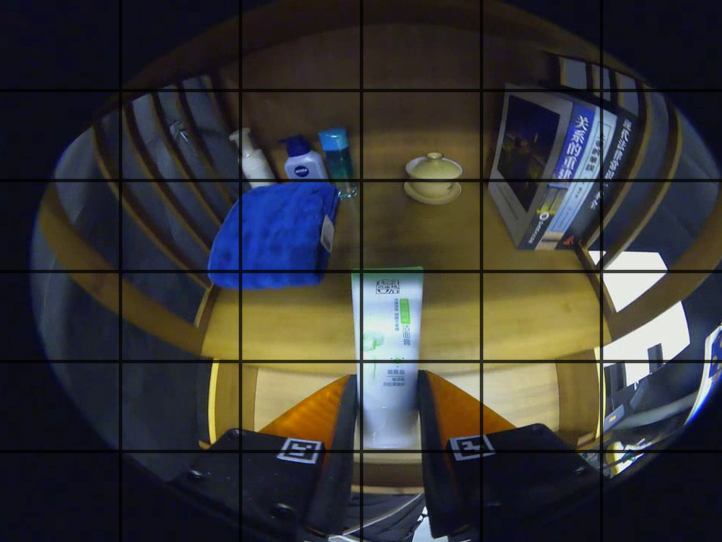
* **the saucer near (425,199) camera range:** 376 millimeters
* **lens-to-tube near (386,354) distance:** 122 millimeters
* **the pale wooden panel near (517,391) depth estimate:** 288 millimeters
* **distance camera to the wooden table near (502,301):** 262 millimeters
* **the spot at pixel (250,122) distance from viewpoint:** 333 millimeters
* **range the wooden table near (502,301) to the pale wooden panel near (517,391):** 196 millimeters
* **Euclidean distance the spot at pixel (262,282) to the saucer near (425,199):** 284 millimeters
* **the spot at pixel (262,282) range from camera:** 305 millimeters
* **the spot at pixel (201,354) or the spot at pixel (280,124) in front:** The spot at pixel (201,354)
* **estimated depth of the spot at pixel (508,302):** 259 millimeters
